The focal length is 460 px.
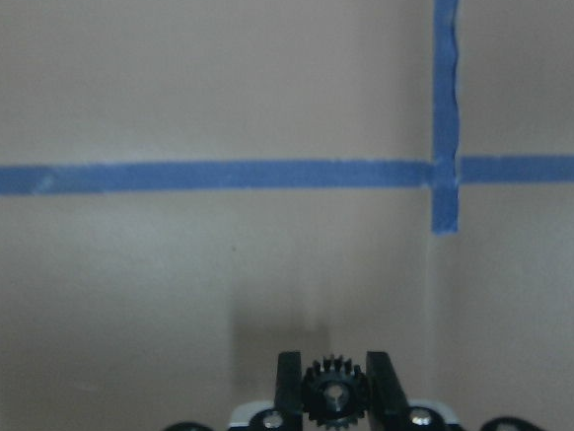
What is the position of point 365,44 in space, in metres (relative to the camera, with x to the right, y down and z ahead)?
(0.027, -0.060, 0.159)

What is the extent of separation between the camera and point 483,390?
0.561 feet

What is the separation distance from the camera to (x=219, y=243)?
163 millimetres

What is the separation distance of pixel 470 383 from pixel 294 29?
0.14 metres

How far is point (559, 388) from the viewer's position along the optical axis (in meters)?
0.17

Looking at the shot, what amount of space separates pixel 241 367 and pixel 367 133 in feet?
0.32

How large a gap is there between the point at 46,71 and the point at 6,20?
0.02m

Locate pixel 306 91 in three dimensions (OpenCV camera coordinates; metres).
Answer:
(0.007, -0.043, 0.160)

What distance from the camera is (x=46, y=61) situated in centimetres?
15.6

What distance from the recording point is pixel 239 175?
0.16 metres

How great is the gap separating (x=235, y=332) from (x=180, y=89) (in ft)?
0.29

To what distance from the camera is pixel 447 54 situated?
0.16 meters

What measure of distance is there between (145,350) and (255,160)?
0.259ft

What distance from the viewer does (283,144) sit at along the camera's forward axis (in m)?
0.16

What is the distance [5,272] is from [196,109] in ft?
0.29

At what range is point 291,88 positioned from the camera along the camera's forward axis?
6.28 inches

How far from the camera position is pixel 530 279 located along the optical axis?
0.552ft

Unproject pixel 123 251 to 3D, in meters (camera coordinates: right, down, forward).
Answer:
(-0.057, 0.013, 0.162)
